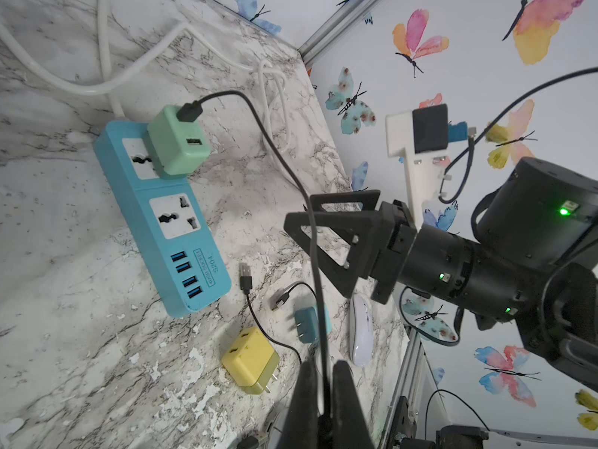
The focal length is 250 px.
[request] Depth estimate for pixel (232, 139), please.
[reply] 13.8 inches
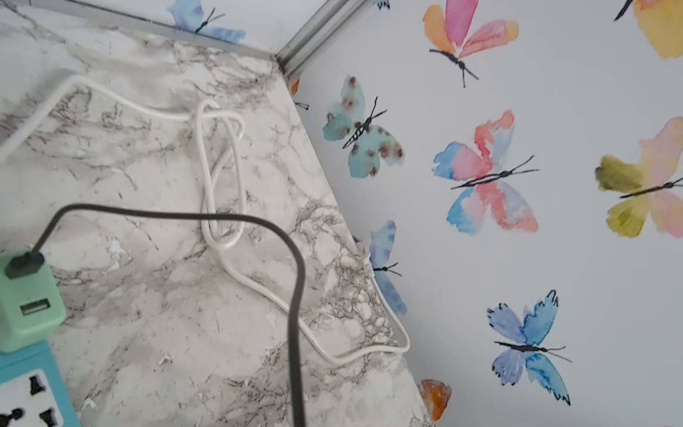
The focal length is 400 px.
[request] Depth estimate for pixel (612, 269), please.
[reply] 20.4 inches
